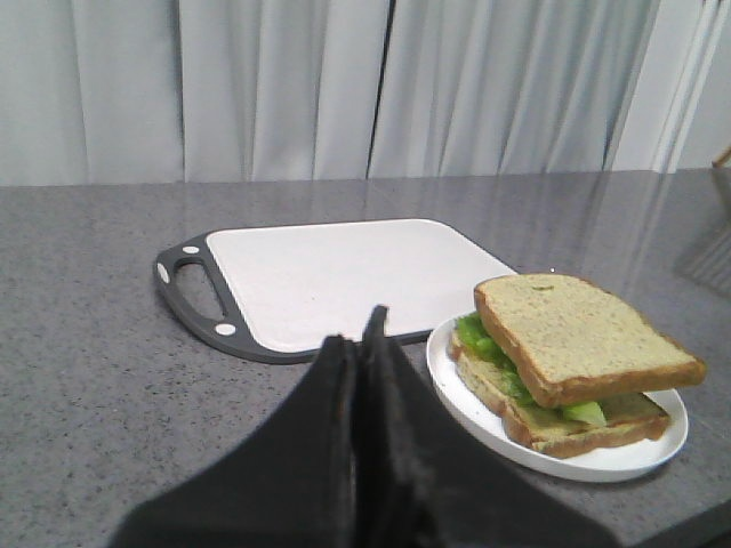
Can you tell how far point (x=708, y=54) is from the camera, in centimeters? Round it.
109
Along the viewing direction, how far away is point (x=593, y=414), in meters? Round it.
0.35
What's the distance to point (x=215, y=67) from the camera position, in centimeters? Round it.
71
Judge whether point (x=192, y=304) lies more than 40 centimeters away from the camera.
yep
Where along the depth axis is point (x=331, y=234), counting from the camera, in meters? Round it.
0.64
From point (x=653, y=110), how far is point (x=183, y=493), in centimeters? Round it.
124
